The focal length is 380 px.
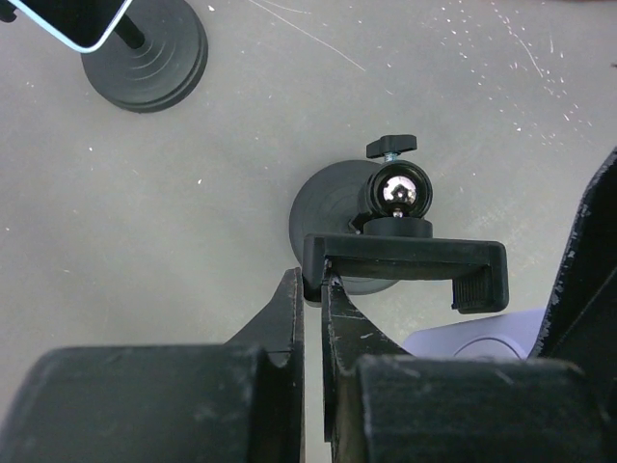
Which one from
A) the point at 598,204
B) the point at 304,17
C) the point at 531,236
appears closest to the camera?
the point at 598,204

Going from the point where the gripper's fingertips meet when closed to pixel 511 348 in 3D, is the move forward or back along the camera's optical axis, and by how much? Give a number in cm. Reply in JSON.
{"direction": "back", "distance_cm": 2.3}

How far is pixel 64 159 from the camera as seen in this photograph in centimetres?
34.0

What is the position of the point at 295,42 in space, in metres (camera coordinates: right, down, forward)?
(-0.016, -0.170, 0.336)

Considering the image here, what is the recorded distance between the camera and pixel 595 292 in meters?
0.09

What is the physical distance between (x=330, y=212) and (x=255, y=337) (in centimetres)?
23.8

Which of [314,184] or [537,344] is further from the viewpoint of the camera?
[314,184]

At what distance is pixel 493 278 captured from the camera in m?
0.13

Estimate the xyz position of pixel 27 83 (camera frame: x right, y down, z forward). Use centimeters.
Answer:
(-26.6, -13.8, 34.6)

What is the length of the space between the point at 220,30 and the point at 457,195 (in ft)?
0.85

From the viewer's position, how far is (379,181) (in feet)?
0.50

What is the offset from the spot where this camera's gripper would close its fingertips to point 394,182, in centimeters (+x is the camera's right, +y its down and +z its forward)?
(3.2, -3.9, 0.3)

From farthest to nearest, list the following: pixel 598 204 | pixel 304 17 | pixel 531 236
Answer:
pixel 304 17 → pixel 531 236 → pixel 598 204

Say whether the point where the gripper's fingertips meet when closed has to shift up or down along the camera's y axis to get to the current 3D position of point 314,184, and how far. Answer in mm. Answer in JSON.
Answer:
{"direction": "up", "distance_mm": 59}

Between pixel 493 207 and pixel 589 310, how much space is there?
9.88 inches

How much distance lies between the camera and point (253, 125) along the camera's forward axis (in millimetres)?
333

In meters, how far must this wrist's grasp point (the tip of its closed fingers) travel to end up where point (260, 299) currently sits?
0.18

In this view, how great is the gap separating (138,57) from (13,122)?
137 millimetres

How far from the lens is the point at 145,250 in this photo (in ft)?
1.09

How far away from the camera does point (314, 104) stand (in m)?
0.33

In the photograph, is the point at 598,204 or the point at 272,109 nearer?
the point at 598,204

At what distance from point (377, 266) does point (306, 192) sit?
0.19 metres

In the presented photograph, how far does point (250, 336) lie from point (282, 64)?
30.6 cm

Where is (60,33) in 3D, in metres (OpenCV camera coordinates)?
(-0.140, -0.110, 0.205)

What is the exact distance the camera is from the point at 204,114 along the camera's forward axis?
1.103ft

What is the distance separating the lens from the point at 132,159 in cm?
33.7

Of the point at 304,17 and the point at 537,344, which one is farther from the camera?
the point at 304,17
